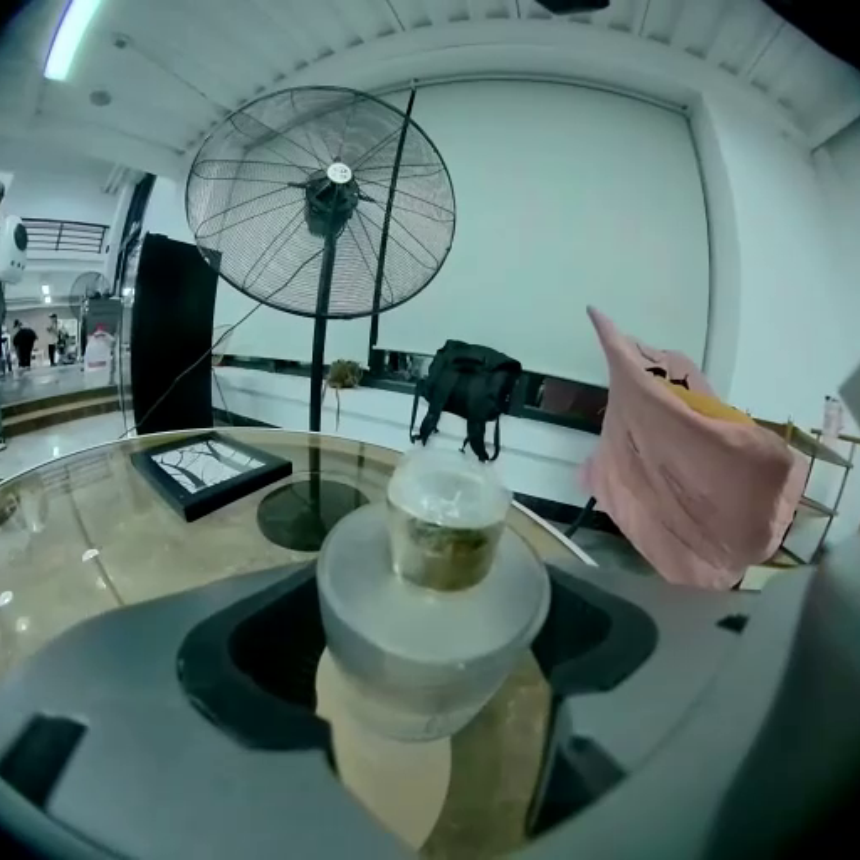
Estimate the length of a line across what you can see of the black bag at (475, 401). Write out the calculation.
Physical size: about 44.0 cm
Opposite edges: (417, 385), (508, 410)
Size in pixels = sqrt((508 - 417)^2 + (410 - 385)^2) = 94 px
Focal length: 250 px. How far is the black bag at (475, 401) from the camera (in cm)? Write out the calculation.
Depth = focal length * physical size / size in pixels = 250 * 44.0 / 94 = 117.0 cm
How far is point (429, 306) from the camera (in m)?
1.309
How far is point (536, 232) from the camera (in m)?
1.043
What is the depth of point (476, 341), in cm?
127.4
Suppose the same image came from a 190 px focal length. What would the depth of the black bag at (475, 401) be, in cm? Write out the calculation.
Depth = focal length * physical size / size in pixels = 190 * 44.0 / 94 = 88.9 cm
